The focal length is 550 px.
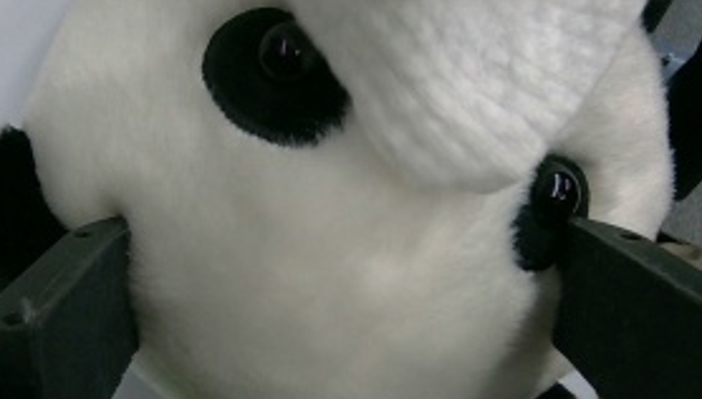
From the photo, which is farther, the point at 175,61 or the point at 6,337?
the point at 175,61

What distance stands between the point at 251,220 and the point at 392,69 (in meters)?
0.03

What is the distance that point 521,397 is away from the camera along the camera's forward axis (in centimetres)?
9.5

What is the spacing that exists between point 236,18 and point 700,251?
410 millimetres

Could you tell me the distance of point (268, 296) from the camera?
0.08 metres

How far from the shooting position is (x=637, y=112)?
95 mm

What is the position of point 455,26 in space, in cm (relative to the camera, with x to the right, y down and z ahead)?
(1.6, -2.6, 8.6)

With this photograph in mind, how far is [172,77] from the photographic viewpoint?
0.263 feet

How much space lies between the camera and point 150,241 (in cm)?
8.4

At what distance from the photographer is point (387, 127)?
76 millimetres

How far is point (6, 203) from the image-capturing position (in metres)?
0.09

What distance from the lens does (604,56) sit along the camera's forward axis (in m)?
0.09

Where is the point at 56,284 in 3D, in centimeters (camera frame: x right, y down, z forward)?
(-3.6, 1.0, 6.4)

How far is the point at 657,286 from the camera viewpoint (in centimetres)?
6.9

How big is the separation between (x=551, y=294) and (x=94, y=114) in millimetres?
78

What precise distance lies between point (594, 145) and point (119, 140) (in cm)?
7.6

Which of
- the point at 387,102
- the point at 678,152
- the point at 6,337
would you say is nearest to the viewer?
the point at 6,337

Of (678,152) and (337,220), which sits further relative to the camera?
(678,152)

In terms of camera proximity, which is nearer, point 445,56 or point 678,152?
point 445,56

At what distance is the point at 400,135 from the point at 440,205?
0.042ft

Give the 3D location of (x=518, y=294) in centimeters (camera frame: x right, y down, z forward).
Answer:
(2.6, 1.5, 8.9)

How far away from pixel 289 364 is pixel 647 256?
5.2 centimetres

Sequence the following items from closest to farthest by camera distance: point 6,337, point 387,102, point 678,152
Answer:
point 6,337 → point 387,102 → point 678,152
